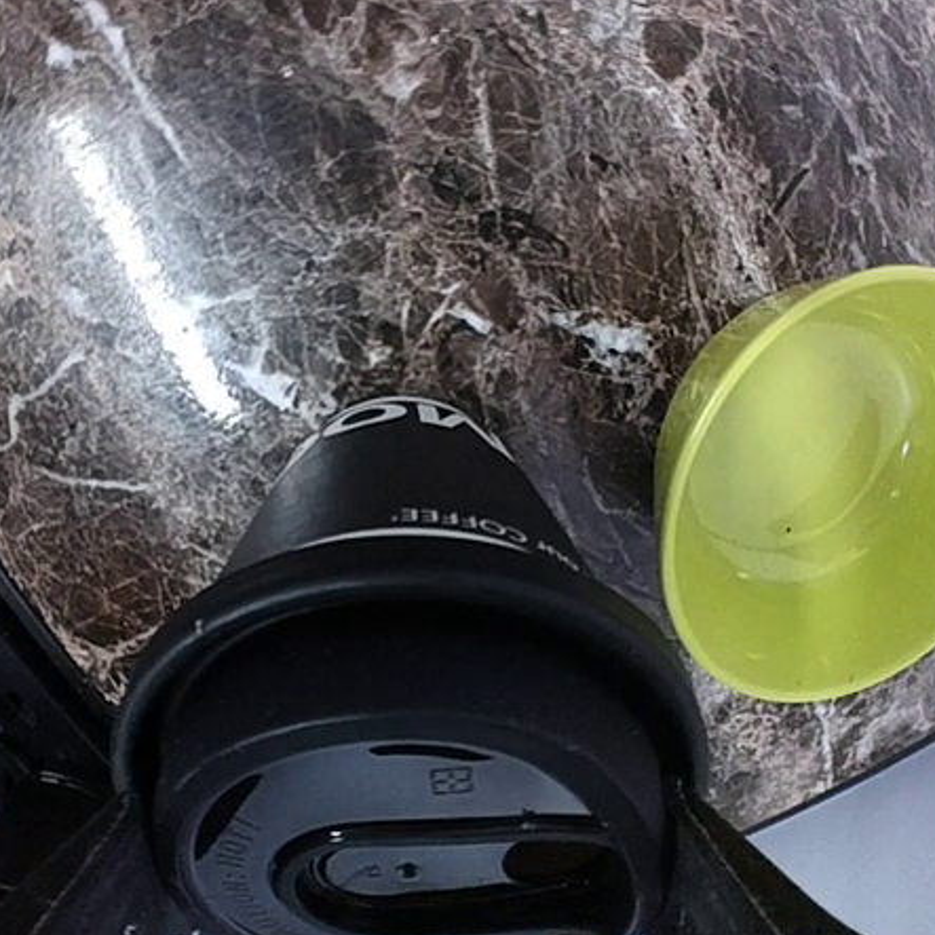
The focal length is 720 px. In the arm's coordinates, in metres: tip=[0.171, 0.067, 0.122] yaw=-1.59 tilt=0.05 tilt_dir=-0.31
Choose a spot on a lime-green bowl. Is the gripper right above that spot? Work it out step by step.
Lime-green bowl: pixel (851, 446)
Where the gripper would land: (405, 834)
Offset right in the picture ≈ 0.128 m
Offset up in the picture ≈ 0.019 m
Picture right, in the arm's axes = (cos(yaw), sin(yaw)) = (cos(-1.59), sin(-1.59)) = (-0.019, -1.000)
Picture up, in the arm's axes = (-sin(yaw), cos(yaw)) = (1.000, -0.019)
Move = offset right · picture right + offset up · picture up = 0.128 · (-0.019, -1.000) + 0.019 · (1.000, -0.019) = (0.017, -0.128) m
Goal = tip + move = (0.171, 0.067) + (0.017, -0.128) = (0.188, -0.061) m
Distance to move = √(0.017² + (-0.128)²) = 0.129 m
Lined up (within 0.02 m)? 0.129 ≥ 0.02, so no
